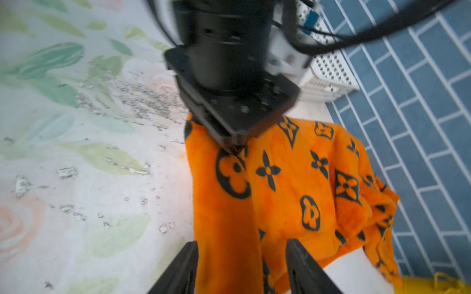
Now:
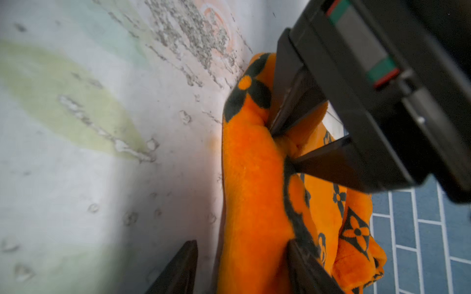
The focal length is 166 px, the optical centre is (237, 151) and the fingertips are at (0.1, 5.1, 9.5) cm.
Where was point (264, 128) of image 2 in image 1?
[206, 136]
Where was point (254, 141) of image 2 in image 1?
[199, 145]
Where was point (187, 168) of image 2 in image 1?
[169, 173]
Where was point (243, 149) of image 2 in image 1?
[194, 152]
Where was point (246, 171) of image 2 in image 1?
[198, 162]
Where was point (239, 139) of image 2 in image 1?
[191, 147]
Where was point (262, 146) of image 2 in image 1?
[204, 147]
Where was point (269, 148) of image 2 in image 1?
[208, 146]
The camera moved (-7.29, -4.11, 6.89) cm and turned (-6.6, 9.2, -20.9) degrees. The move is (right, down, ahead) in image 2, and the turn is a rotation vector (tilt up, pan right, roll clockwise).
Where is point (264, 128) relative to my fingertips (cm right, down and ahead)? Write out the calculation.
Match in image 1: (206, 136)
Lens distortion: small
Without the rotation = (206, 136) rotated by (6.6, -9.2, 20.9) degrees = (189, 100)
Parallax in x = 189 - 264 = -75 px
Pixels from centre = 189 - 237 = -48 px
Depth = (focal length * move right - pixels from centre * move ahead) / parallax = (166 * (-7.29) - (-48) * 6.89) / (-75) = (-1210.14 - (-330.72)) / (-75) = -879.42 / (-75) = 11.7 cm
Right of the camera = (x - centre x) * depth / focal length = (264 - 237) * 11.7 / 166 = 1.9 cm
Down from the camera = (y - centre y) * depth / focal length = (128 - 151) * 11.7 / 166 = -1.6 cm
Offset = (right, down, depth) - fingertips = (1.9, -1.6, 11.7) - (0.1, 5.1, 9.5) = (1.8, -6.7, 2.2) cm
Between the fingers? no
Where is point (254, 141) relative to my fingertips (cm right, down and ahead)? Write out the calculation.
Match in image 1: (199, 145)
Lens distortion: small
Without the rotation = (199, 145) rotated by (6.6, -9.2, 20.9) degrees = (178, 106)
Parallax in x = 178 - 254 = -76 px
Pixels from centre = 178 - 237 = -59 px
Depth = (focal length * move right - pixels from centre * move ahead) / parallax = (166 * (-7.29) - (-59) * 6.89) / (-76) = (-1210.14 - (-406.51)) / (-76) = -803.63 / (-76) = 10.6 cm
Right of the camera = (x - centre x) * depth / focal length = (254 - 237) * 10.6 / 166 = 1.1 cm
Down from the camera = (y - centre y) * depth / focal length = (141 - 151) * 10.6 / 166 = -0.6 cm
Offset = (right, down, depth) - fingertips = (1.1, -0.6, 10.6) - (0.1, 5.1, 9.5) = (1.0, -5.7, 1.1) cm
Between the fingers? no
